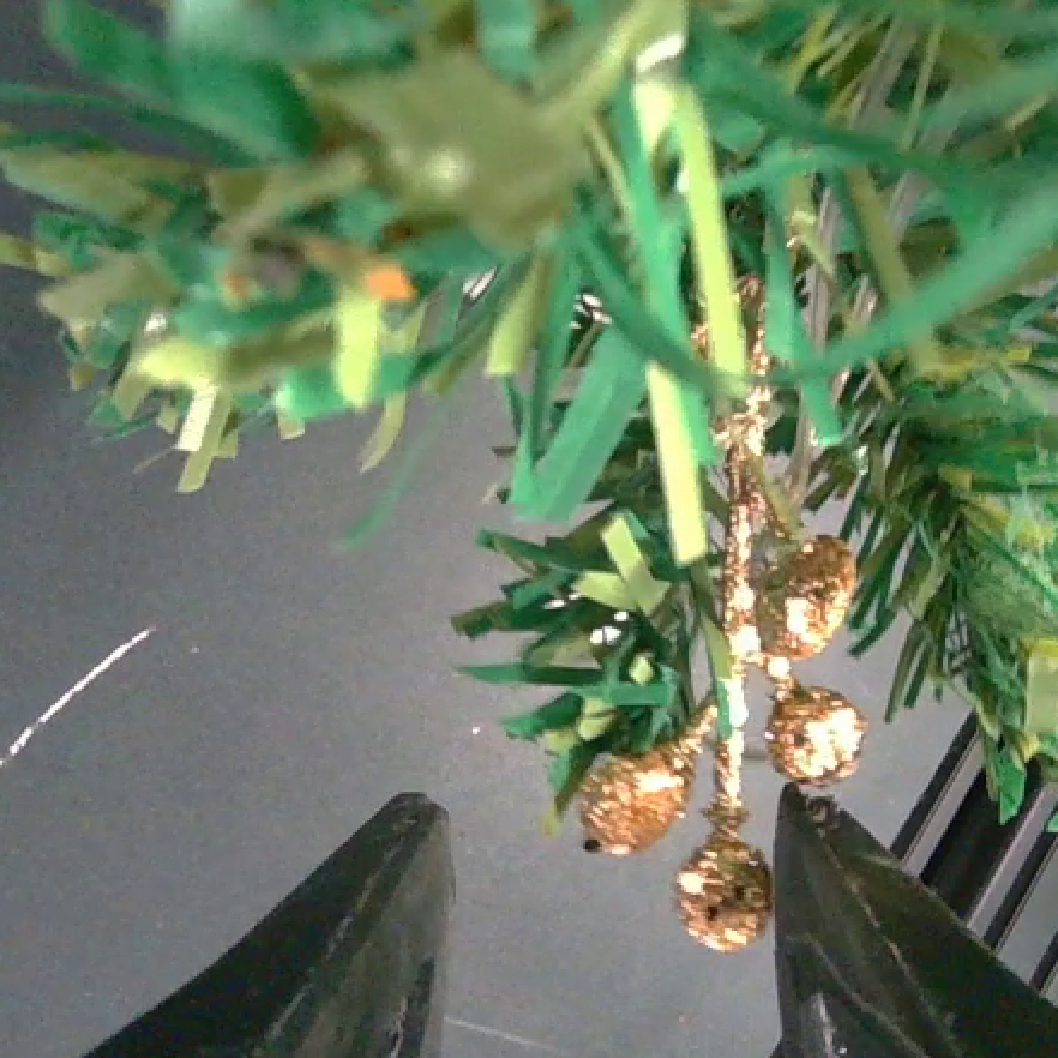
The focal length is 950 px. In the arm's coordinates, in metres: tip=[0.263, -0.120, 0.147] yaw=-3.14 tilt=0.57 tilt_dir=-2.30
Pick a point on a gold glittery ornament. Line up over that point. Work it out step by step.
Gold glittery ornament: pixel (816, 730)
Spot straight below the gripper: (621, 845)
Gap right in the image ≈ 0.010 m
Gap up in the image ≈ 0.015 m
Image right, in the arm's axes = (cos(yaw), sin(yaw)) = (cos(-3.14), sin(-3.14)) = (-1.000, -0.002)
Image up, in the arm's axes = (-sin(yaw), cos(yaw)) = (0.002, -1.000)
Move = gap right · image right + gap up · image up = 0.010 · (-1.000, -0.002) + 0.015 · (0.002, -1.000) = (-0.010, -0.015) m
New position = tip + move = (0.263, -0.120) + (-0.010, -0.015) = (0.253, -0.135) m
Length of the move = √((-0.010)² + (-0.015)²) = 0.018 m
Lined up to begin with (within 0.02 m)? 0.018 < 0.02, so yes
